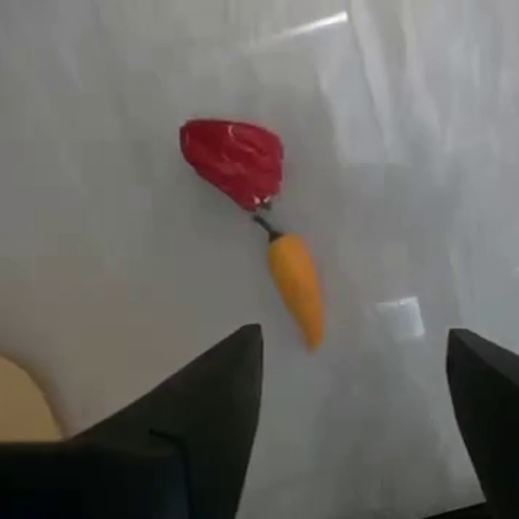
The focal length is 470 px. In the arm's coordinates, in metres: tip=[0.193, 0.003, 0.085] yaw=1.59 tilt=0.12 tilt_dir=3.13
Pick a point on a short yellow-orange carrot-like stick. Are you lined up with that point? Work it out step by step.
Short yellow-orange carrot-like stick: at (295, 285)
Where the gripper would land: (342, 256)
Offset right in the picture ≈ -0.019 m
Offset up in the picture ≈ -0.010 m
Picture right, in the arm's axes = (cos(yaw), sin(yaw)) = (cos(1.59), sin(1.59)) = (-0.019, 1.000)
Picture up, in the arm's axes = (-sin(yaw), cos(yaw)) = (-1.000, -0.019)
Move = offset right × picture right + offset up × picture up = -0.019 × (-0.019, 1.000) + (-0.010) × (-1.000, -0.019) = (0.010, -0.019) m
Goal = tip + move = (0.193, 0.003) + (0.010, -0.019) = (0.203, -0.016) m
Distance to move = √(0.010² + (-0.019)²) = 0.021 m
Lined up (within 0.02 m)? 0.021 ≥ 0.02, so no
